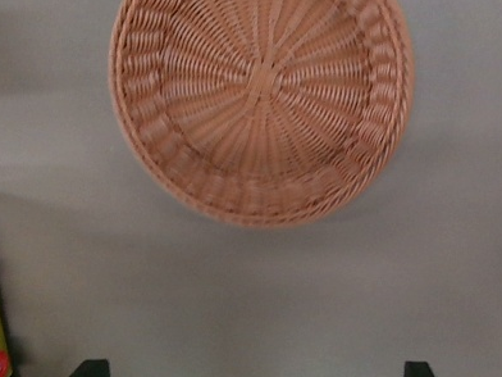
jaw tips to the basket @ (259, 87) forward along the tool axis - 0.376 m
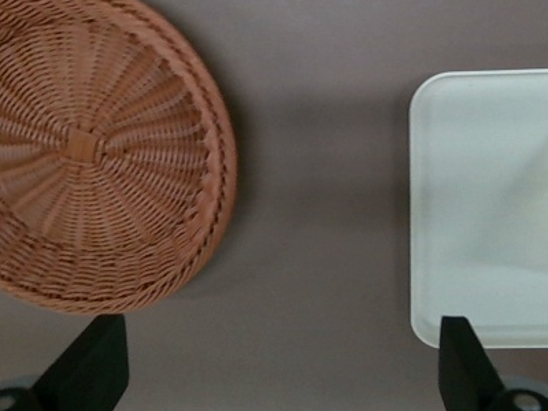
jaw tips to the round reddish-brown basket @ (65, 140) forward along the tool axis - 0.317 m
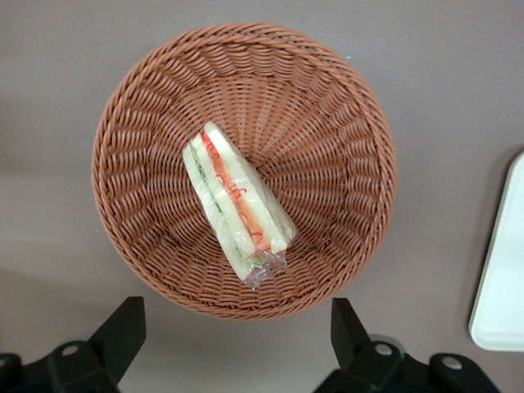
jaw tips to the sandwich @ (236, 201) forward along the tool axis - 0.110 m
